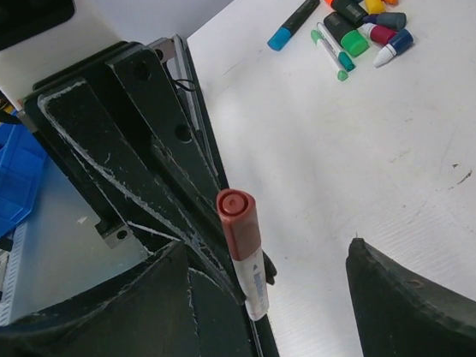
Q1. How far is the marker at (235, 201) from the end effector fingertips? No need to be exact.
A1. around 4 cm

